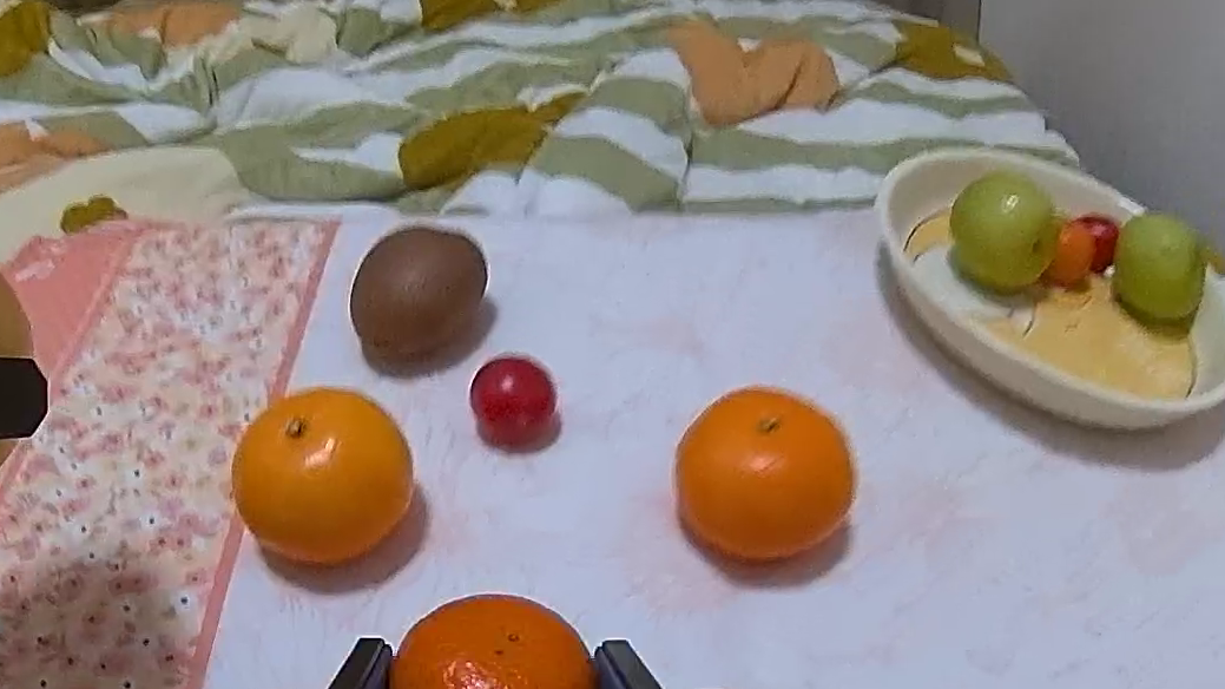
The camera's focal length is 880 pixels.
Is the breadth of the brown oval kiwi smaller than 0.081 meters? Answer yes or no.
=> yes
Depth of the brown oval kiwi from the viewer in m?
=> roughly 0.339 meters
